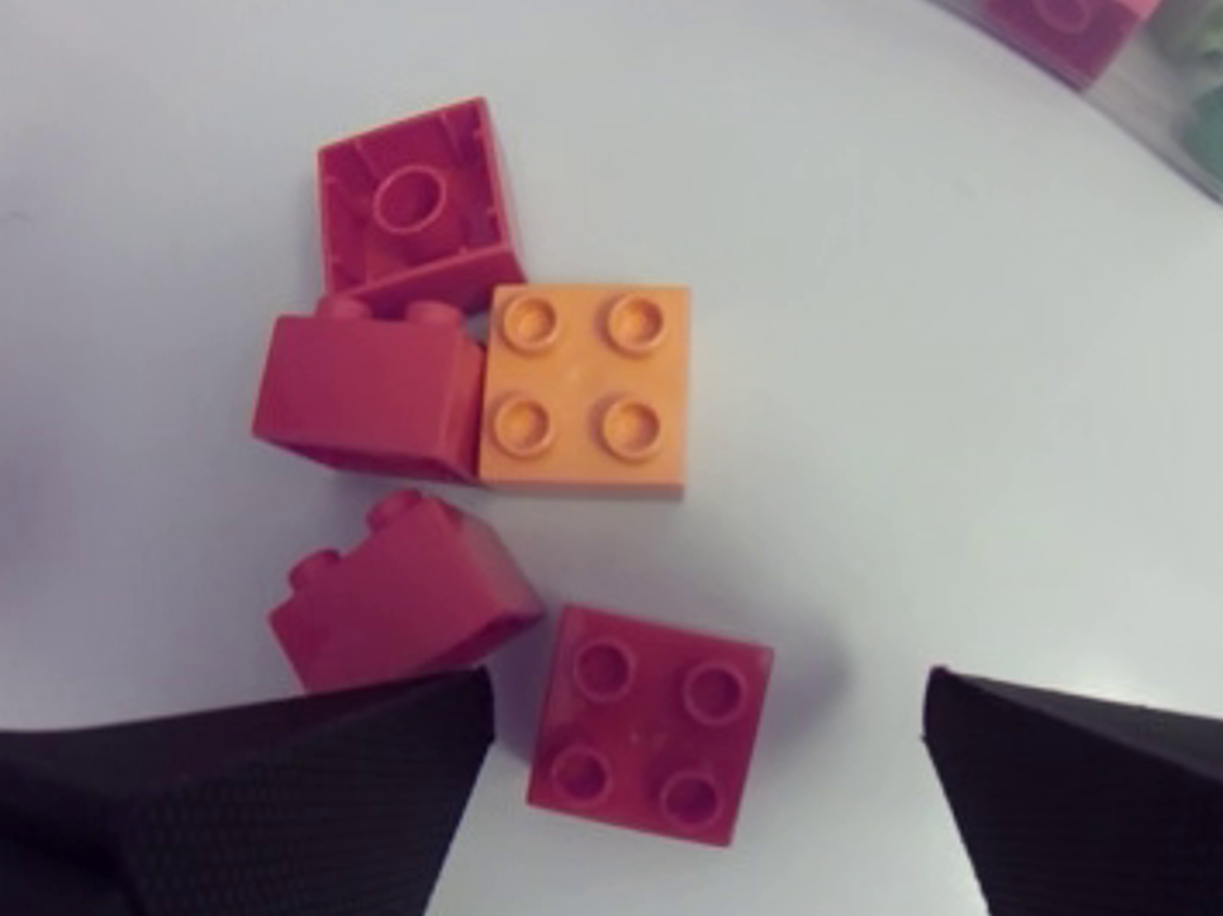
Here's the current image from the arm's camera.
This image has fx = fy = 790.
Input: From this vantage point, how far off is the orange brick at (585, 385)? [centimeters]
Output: 11.6 cm
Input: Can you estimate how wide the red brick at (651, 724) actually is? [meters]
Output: 0.032 m
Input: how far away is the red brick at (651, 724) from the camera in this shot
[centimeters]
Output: 10.9 cm
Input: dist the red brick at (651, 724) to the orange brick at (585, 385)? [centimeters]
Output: 5.1 cm
